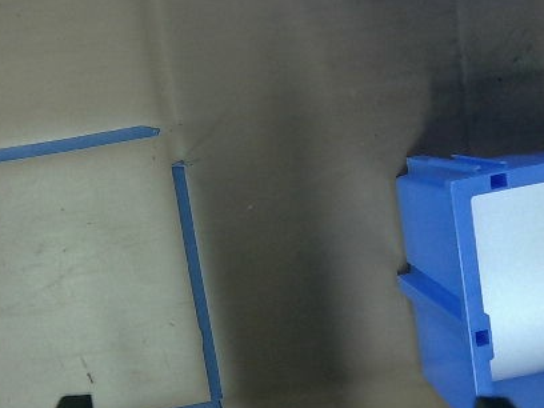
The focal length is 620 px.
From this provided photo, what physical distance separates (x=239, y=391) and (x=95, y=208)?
0.201 meters

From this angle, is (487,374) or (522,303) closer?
(487,374)

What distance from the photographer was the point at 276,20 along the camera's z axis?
1.625ft

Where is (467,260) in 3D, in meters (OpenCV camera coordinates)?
(0.123, 0.036, 0.403)

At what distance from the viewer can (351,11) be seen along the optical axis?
1.647ft

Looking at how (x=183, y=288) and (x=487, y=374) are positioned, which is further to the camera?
(x=183, y=288)

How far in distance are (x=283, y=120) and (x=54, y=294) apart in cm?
23.9

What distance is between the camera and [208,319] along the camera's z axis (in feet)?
1.712

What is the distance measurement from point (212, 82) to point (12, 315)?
255 millimetres

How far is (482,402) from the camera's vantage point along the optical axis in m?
0.139

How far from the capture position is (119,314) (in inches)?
20.13

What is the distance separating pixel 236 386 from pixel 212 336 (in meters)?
0.050

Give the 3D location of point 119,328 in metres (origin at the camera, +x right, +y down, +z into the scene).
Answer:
(-0.129, 0.106, 0.513)

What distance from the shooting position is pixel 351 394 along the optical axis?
548 millimetres

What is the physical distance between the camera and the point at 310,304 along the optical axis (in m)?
0.532

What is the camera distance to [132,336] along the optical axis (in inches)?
20.30

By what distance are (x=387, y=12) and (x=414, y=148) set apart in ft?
0.367

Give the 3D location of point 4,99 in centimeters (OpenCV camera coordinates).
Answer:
(-21.2, -8.3, 47.5)

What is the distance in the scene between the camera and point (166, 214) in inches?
19.87

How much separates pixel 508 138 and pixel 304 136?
0.171 m
